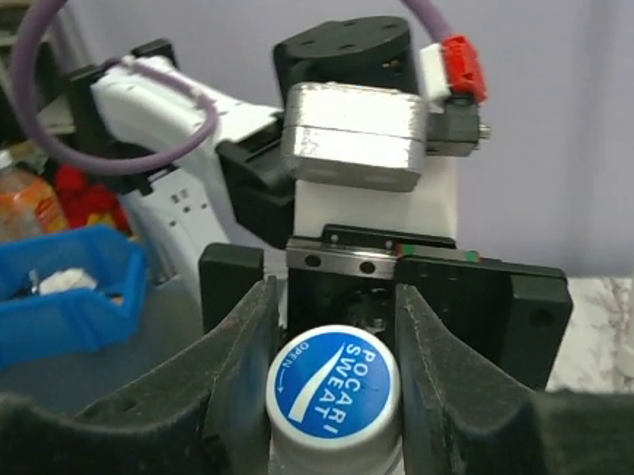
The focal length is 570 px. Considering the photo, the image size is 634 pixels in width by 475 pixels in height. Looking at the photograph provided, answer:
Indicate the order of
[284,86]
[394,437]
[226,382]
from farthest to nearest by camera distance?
[284,86] → [394,437] → [226,382]

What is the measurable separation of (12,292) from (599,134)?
86.2 cm

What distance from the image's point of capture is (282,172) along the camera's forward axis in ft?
1.05

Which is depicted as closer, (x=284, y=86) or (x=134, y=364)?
(x=284, y=86)

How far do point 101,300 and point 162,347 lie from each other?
0.10 m

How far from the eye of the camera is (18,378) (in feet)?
2.66

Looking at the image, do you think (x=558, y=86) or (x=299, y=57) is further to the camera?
(x=558, y=86)

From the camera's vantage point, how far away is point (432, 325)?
0.11m

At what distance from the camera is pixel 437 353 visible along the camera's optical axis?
0.309ft

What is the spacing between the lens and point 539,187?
748 millimetres

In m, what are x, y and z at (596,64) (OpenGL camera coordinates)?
(0.326, 0.201, -0.633)

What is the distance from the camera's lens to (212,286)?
197mm

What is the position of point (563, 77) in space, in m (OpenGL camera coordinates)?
(0.292, 0.190, -0.650)

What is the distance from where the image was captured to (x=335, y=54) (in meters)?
0.23

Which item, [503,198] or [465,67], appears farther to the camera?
[503,198]

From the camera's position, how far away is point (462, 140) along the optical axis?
16.6cm

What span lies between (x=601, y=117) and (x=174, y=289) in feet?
2.15

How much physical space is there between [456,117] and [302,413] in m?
0.10

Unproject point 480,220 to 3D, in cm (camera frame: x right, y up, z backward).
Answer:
(23.3, 2.4, -79.7)

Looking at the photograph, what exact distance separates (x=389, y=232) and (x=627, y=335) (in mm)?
534

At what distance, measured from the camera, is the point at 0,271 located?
88.0 cm

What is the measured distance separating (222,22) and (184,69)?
84mm

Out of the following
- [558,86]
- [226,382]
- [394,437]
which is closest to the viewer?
[226,382]
